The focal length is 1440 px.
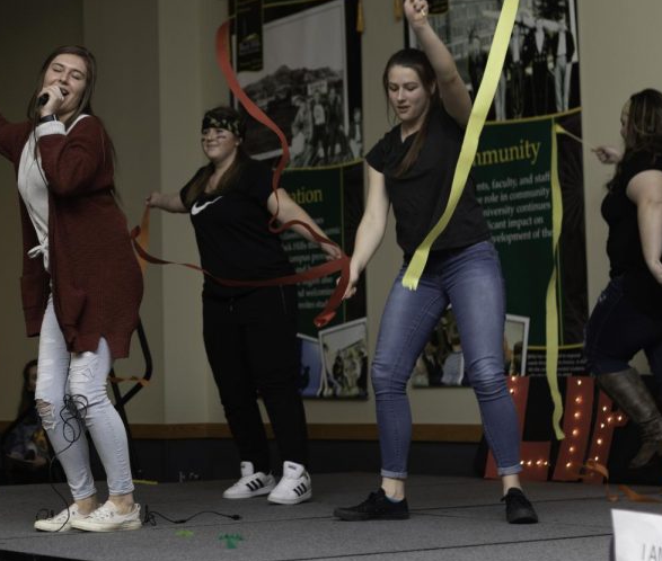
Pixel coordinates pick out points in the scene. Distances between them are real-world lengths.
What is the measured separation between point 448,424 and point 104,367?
2857 mm

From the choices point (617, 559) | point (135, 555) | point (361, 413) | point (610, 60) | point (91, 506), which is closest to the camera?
point (617, 559)

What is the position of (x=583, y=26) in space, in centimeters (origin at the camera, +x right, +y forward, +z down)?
(105, 604, -106)

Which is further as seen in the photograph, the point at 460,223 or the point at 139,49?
the point at 139,49

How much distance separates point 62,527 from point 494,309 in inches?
55.0

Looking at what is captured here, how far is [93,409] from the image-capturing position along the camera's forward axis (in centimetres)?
396

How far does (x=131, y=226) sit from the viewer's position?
26.3ft

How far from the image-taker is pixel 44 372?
4045mm

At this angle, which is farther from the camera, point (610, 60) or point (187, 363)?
point (187, 363)

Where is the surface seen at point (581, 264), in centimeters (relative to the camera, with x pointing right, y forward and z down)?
(104, 603, -7)

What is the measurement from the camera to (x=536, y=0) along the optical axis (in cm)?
621

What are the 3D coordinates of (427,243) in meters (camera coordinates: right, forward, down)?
(0.27, 4.10, -0.10)

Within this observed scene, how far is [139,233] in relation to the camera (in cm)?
529

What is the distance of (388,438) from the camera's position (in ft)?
14.1

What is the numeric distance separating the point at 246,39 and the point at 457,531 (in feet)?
14.0

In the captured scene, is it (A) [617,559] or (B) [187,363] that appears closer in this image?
(A) [617,559]

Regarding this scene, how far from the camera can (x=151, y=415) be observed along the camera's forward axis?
785 cm

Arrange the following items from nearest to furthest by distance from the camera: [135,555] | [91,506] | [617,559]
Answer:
[617,559], [135,555], [91,506]

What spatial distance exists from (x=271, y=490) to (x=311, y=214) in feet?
7.74

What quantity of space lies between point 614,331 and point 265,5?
3218mm

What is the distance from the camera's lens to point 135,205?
7.99 m

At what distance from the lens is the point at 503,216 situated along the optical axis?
20.9ft

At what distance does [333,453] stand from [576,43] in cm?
240
